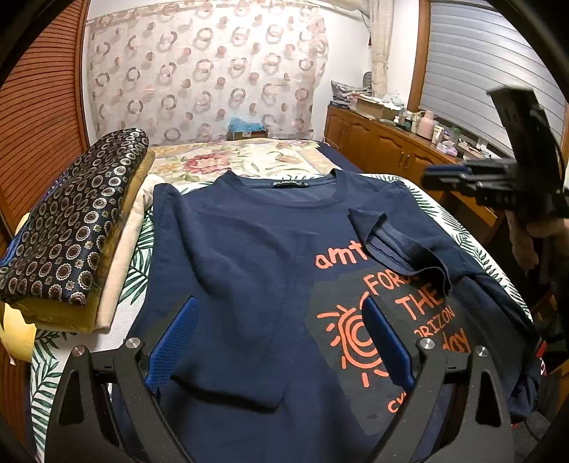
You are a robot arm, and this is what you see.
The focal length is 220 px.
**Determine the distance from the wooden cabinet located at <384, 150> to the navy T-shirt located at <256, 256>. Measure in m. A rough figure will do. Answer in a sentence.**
The vector from the wooden cabinet located at <384, 150> to the navy T-shirt located at <256, 256> has a length of 1.66 m.

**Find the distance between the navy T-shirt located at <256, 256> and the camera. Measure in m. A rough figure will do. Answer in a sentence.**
The range from the camera to the navy T-shirt located at <256, 256> is 0.22 m.

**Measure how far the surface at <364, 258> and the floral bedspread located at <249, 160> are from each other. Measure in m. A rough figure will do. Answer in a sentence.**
The actual distance between the surface at <364, 258> and the floral bedspread located at <249, 160> is close to 0.98 m.

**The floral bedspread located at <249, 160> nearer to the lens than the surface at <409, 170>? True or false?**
true

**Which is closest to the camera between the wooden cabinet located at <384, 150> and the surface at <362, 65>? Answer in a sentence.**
Of the surface at <362, 65> and the wooden cabinet located at <384, 150>, the one nearer the lens is the wooden cabinet located at <384, 150>.

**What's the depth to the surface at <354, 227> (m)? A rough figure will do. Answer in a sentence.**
The camera is separated from the surface at <354, 227> by 0.28 m.

